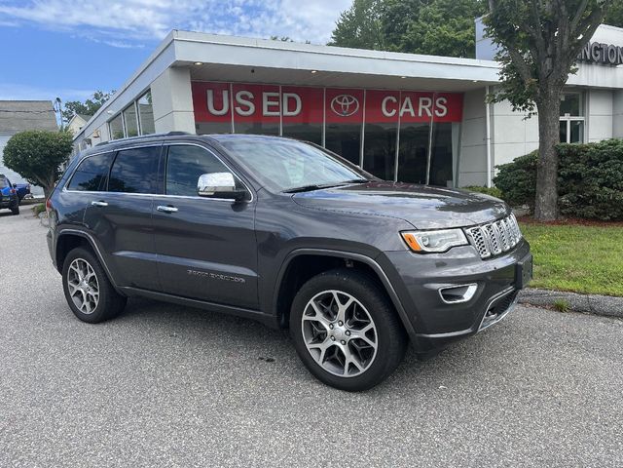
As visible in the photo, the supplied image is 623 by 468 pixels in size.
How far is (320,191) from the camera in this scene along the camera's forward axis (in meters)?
3.72

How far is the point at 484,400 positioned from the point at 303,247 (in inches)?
60.9

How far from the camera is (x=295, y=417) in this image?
10.1 ft

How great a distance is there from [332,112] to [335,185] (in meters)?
12.6

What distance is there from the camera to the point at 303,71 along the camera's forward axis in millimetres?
13234

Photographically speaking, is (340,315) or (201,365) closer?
(340,315)

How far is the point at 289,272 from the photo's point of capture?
355cm

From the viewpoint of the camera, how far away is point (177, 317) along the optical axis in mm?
5211

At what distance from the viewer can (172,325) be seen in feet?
16.3

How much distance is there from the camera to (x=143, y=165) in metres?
4.62

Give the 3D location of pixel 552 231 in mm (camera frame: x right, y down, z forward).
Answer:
(3899, -39, 7984)

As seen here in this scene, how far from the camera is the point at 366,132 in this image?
671 inches

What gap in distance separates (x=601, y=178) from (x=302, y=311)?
725 centimetres

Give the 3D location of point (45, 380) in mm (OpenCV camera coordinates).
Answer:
(-2029, 1116, 3760)

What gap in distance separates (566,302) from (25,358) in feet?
16.5

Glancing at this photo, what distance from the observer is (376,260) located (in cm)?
309

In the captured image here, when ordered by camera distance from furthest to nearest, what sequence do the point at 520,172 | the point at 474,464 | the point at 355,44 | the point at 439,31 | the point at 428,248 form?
the point at 355,44
the point at 439,31
the point at 520,172
the point at 428,248
the point at 474,464

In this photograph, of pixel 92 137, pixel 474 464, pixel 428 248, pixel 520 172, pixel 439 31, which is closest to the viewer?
pixel 474 464

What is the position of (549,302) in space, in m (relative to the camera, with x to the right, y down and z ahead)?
(2.41, 0.69, 5.00)

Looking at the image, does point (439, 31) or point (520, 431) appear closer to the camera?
point (520, 431)

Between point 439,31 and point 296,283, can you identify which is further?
point 439,31

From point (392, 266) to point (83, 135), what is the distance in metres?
32.3

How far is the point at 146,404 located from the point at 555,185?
27.0 feet
